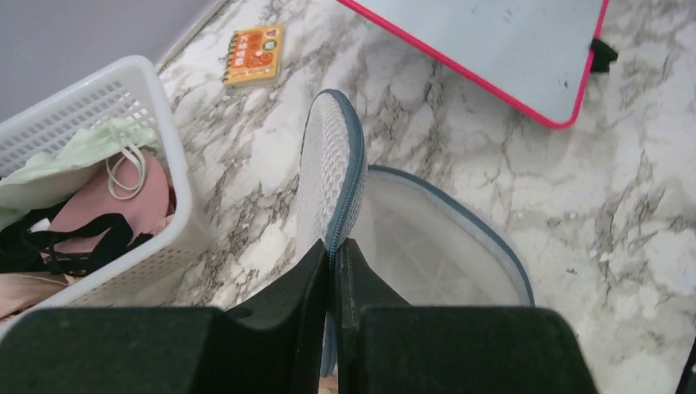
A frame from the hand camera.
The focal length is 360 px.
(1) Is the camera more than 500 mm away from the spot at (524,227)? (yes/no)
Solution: No.
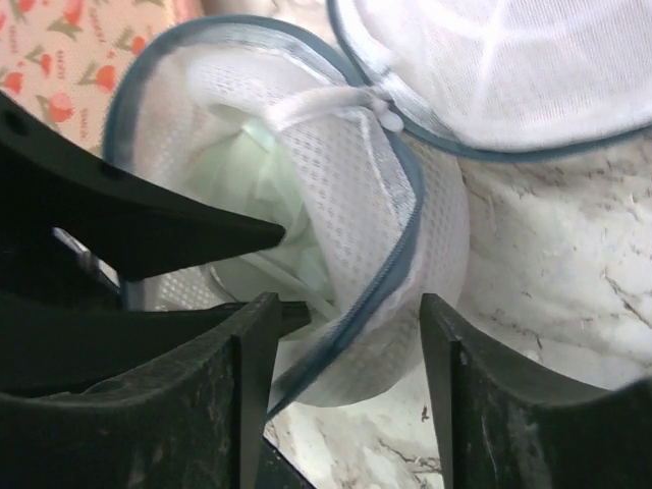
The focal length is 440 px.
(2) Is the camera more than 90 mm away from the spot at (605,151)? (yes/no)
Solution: Yes.
